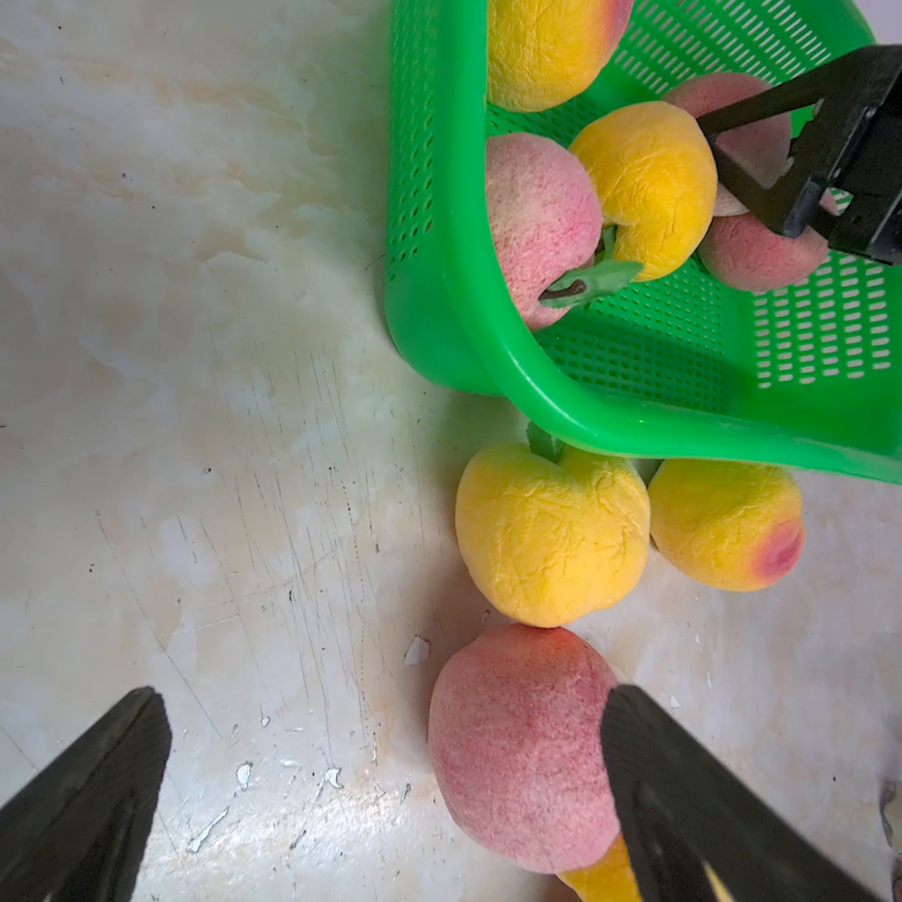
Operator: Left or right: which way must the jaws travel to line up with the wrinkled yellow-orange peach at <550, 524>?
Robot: Should be right.
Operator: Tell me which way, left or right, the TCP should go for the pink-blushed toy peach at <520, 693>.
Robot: Right.
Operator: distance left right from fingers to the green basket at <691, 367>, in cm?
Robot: Best guess: 21 cm to the right.
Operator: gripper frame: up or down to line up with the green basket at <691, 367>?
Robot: The gripper should go down.
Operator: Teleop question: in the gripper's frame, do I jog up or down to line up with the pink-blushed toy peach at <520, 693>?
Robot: Move down.
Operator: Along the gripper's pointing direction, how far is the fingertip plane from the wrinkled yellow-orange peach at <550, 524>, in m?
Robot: Close to 0.08 m.
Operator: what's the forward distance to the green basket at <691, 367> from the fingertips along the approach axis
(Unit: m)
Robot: Still 0.26 m.
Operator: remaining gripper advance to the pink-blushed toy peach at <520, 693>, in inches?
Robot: 2 in more.
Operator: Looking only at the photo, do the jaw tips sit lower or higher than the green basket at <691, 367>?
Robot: The jaw tips are lower in the photo.
